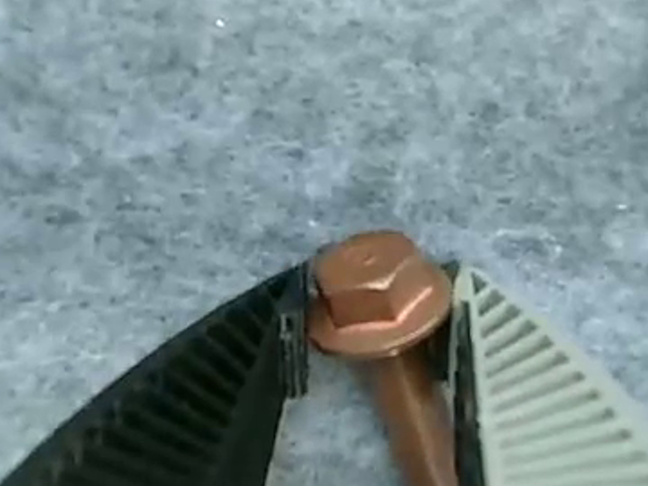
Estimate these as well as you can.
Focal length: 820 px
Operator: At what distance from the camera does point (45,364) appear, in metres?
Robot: 0.127 m
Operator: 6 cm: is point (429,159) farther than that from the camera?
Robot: yes
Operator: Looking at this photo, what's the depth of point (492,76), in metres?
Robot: 0.112 m
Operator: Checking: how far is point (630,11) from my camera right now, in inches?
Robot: 4.3 in
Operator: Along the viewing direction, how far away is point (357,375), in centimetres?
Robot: 13.2 cm
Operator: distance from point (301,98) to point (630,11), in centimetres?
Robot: 4.7 cm
